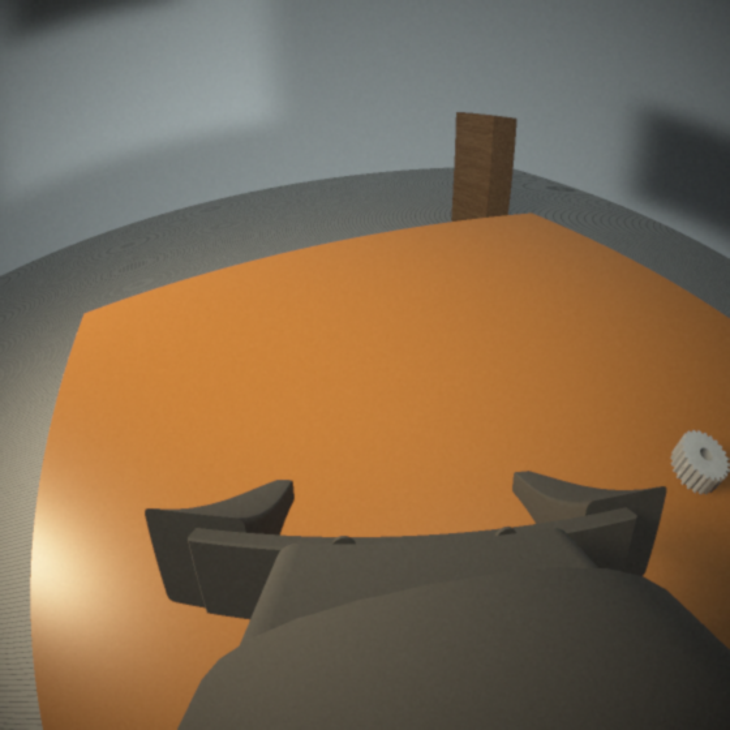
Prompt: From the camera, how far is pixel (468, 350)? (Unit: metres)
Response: Around 0.285 metres.

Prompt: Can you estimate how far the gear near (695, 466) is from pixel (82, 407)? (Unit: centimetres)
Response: That's roughly 43.4 centimetres.

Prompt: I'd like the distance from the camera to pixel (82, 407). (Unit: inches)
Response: Around 9.6 inches.

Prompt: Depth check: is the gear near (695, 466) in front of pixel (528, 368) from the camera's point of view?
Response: Yes.

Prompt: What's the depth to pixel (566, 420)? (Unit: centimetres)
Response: About 22.3 centimetres.

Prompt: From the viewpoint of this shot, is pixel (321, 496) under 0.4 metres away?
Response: Yes.

